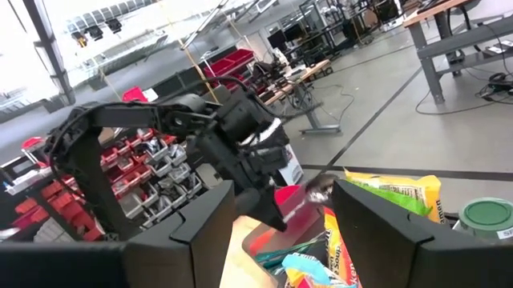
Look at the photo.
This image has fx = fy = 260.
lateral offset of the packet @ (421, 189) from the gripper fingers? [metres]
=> Right: 0.170m
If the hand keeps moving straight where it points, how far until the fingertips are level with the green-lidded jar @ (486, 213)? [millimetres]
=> Approx. 110mm
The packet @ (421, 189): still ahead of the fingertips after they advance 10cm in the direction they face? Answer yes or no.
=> Yes
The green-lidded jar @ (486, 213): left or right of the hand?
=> Right
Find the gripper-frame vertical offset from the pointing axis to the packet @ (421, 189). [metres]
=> Down: 0.089m
